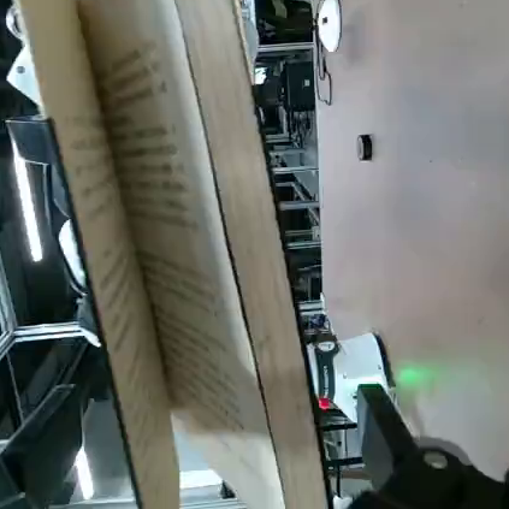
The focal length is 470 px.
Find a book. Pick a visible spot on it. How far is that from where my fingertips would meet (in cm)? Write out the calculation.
Where the fingertips would meet: at (222, 385), depth ≈ 15.6 cm
Book: at (143, 70), depth ≈ 13.4 cm
Ahead = object depth - fingertip depth = 13.4 - 15.6 = -2.2 cm
Right of the fingertips ≈ -2.1 cm
Down from the fingertips ≈ -9.8 cm
Straight-line distance = √(ahead² + right² + down²) = √((-2.2)² + (-2.1)² + (-9.8)²) = 10.3 cm
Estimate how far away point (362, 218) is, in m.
1.099
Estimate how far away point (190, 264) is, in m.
0.145
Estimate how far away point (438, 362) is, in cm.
73.4
